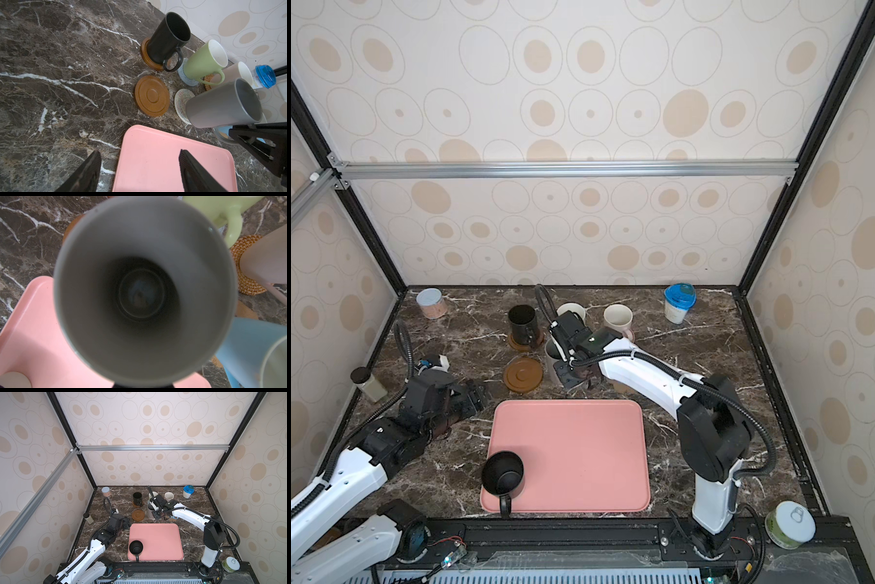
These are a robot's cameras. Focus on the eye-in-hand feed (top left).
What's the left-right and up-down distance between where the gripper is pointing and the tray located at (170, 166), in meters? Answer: Needs 0.076 m to the right and 0.175 m down to point at the tray located at (170, 166).
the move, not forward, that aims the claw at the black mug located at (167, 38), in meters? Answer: 0.066 m to the right and 0.087 m up.
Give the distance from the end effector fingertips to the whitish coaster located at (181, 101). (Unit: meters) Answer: Close to 0.273 m.
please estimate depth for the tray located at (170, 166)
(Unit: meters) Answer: I'd estimate 0.264 m.
